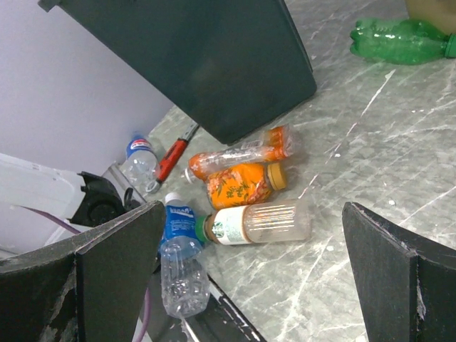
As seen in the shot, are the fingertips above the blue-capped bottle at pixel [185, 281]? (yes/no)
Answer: Yes.
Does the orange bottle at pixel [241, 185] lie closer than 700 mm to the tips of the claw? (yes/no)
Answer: yes
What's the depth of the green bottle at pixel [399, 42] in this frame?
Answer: It's about 465 mm away.
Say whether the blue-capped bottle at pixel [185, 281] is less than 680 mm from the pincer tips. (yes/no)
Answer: yes
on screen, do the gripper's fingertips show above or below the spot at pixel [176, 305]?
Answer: The gripper's fingertips appear above the spot at pixel [176, 305] in the photo.
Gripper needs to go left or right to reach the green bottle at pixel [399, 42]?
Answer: Confirmed: right.
